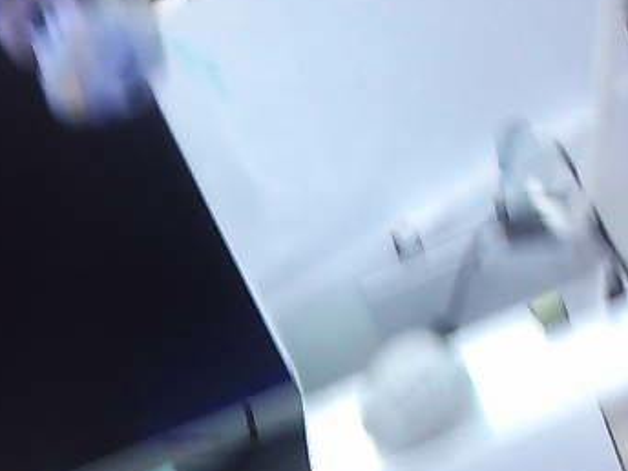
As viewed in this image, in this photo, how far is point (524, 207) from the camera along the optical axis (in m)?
0.60

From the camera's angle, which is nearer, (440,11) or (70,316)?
(70,316)

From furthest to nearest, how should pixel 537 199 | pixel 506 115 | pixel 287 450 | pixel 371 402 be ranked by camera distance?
pixel 506 115, pixel 287 450, pixel 537 199, pixel 371 402

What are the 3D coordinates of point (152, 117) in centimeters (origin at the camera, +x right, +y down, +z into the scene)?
(-8.4, -6.1, 43.7)

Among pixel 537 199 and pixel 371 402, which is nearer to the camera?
pixel 371 402

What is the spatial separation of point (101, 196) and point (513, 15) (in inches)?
16.85

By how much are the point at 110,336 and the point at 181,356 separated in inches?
1.64

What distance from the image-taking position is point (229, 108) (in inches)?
27.50

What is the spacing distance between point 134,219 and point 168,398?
109 millimetres

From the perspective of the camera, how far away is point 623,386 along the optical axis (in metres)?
0.47

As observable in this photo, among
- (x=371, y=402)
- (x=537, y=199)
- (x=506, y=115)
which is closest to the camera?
(x=371, y=402)

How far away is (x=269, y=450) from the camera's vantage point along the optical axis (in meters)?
0.68

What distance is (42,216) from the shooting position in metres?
0.45

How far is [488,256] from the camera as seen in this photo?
61.9 centimetres

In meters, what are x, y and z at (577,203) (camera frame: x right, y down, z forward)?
(0.188, -0.023, 0.595)

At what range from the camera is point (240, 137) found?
27.71 inches

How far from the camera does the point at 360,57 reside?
710 mm

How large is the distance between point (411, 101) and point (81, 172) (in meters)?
0.36

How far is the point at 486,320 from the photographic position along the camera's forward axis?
62.6 centimetres

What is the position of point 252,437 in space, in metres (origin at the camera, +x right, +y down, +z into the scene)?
(-0.050, 0.166, 0.674)

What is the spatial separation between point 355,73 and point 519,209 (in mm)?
194

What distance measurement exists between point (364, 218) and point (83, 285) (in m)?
0.32
